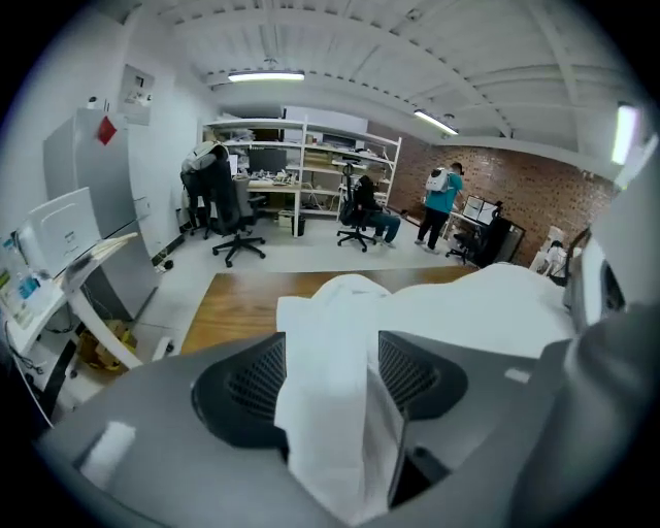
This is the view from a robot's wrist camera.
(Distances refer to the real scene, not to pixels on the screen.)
Point (x=210, y=194) and point (x=209, y=219) are 22 cm apart.
Point (x=203, y=190) is at a depth of 99 cm.
From the lens, point (x=210, y=194) is about 99 cm away.
Along the camera's viewing axis, point (x=206, y=203) is 106 cm out.
The camera depth at point (x=209, y=219) is 110 cm.
